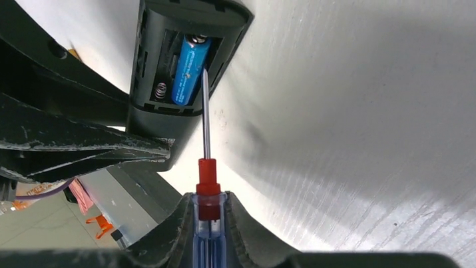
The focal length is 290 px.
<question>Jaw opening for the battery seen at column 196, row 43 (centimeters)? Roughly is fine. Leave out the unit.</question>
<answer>1</answer>
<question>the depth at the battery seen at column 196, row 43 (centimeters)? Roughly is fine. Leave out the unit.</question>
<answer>11</answer>
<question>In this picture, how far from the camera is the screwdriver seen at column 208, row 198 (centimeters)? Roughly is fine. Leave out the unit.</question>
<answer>13</answer>
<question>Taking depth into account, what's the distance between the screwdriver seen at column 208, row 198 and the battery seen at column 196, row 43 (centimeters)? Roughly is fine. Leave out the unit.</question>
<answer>6</answer>
